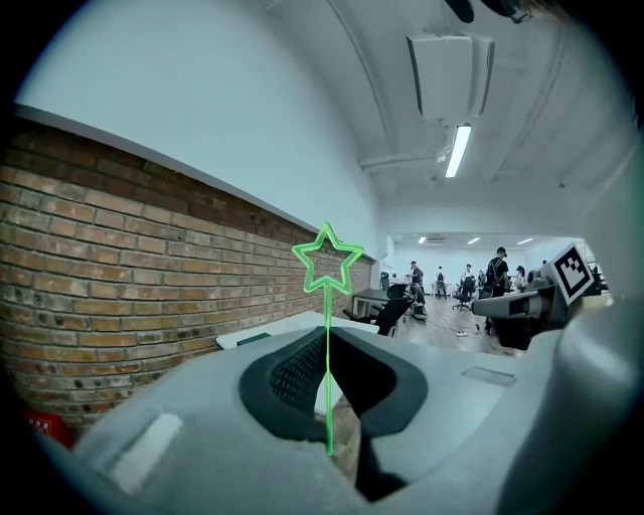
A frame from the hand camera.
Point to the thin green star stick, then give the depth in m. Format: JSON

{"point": [326, 261], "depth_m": 1.54}

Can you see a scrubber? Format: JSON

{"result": false}

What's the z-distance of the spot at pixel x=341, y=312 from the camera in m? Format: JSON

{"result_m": 1.94}

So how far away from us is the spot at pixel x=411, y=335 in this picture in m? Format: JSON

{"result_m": 2.49}

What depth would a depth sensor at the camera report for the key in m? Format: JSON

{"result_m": null}

